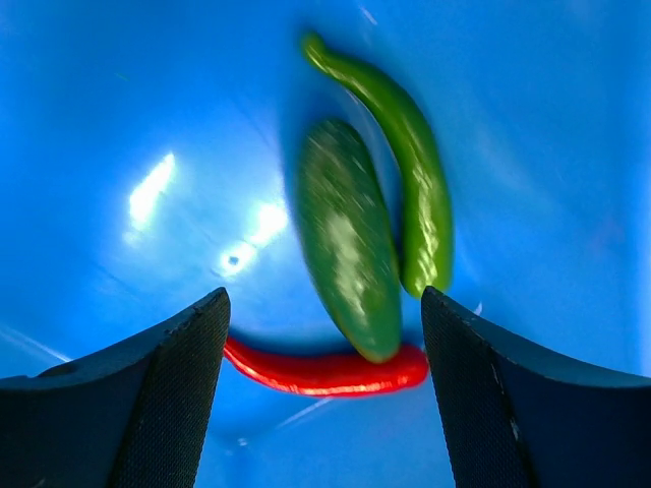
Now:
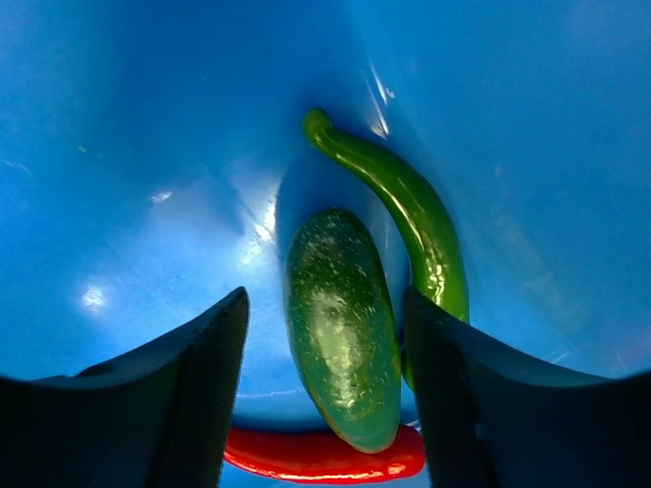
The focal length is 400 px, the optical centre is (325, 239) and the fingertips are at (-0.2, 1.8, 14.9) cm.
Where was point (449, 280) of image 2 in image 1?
[434, 188]
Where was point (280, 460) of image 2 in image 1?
[299, 377]
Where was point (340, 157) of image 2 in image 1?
[334, 74]
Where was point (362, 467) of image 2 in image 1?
[373, 377]
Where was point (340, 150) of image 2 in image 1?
[334, 69]
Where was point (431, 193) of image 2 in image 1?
[414, 107]
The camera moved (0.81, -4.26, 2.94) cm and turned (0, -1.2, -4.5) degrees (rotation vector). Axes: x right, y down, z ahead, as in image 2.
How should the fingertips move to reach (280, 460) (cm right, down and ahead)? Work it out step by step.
Match in image 1: (299, 377)
Lens distortion: small
With the camera's turn undone = (299, 377) rotated by (0, 1.2, 4.5) degrees = (297, 375)
Shift in y = 375 − 460 = -85 px
Pixels from centre = 375 − 239 = 136 px
Depth = (focal length × move down − pixels from centre × move ahead) ÷ shift = (400 × (-4.26) − 136 × 2.94) ÷ (-85) = (-1704 − 399.84) ÷ (-85) = -2103.84 ÷ (-85) = 24.8 cm
Right of the camera ≈ -2.8 cm
Down from the camera ≈ 13.9 cm
Offset = (right, down, depth) − fingertips = (-2.8, 13.9, 24.8) − (-0.2, 1.8, 14.9) = (-2.6, 12.1, 9.9) cm
Between the fingers? no
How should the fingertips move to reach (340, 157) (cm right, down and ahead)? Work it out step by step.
Match in image 1: (334, 74)
Lens distortion: small
With the camera's turn undone = (334, 74) rotated by (0, 1.2, 4.5) degrees = (355, 75)
Shift in y = 75 − 157 = -82 px
Pixels from centre = 75 − 239 = -164 px
Depth = (focal length × move down − pixels from centre × move ahead) ÷ shift = (400 × (-4.26) − (-164) × 2.94) ÷ (-82) = (-1704 − (-482.16)) ÷ (-82) = -1221.84 ÷ (-82) = 14.9 cm
Right of the camera = (x − centre x) × depth ÷ focal length = (340 − 325) × 14.9 ÷ 400 = 0.6 cm
Down from the camera = (y − centre y) × depth ÷ focal length = (157 − 239) × 14.9 ÷ 400 = -3.1 cm
Offset = (right, down, depth) − fingertips = (0.6, -3.1, 14.9) − (-0.2, 1.8, 14.9) = (0.8, -4.9, 0.0) cm
Between the fingers? no
